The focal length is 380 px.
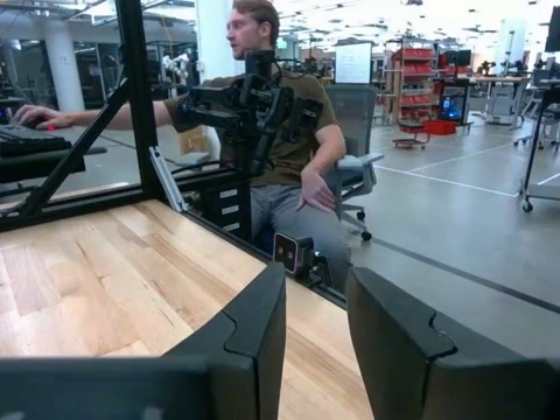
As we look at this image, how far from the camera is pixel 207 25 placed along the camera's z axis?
11.926 ft

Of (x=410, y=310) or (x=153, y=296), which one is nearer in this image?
(x=410, y=310)

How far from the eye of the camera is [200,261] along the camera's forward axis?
53.3 centimetres

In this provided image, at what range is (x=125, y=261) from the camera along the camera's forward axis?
1.750ft

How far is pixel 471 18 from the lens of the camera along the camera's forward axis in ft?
13.94

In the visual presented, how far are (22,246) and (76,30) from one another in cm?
411.4

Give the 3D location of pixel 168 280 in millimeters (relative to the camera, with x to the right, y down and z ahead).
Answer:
(-143, 91, 484)

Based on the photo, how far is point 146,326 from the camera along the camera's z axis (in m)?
0.39

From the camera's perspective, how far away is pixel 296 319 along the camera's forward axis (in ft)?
1.34

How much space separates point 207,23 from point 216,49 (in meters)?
0.24

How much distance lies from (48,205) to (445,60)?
15.592 feet

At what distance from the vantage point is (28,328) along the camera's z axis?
0.39 meters

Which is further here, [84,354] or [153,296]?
[153,296]

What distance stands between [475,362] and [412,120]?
5.07 meters

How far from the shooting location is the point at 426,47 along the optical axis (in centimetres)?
435.3

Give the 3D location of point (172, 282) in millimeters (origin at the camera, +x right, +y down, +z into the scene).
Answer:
(-136, 92, 477)

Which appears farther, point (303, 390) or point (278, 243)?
point (278, 243)
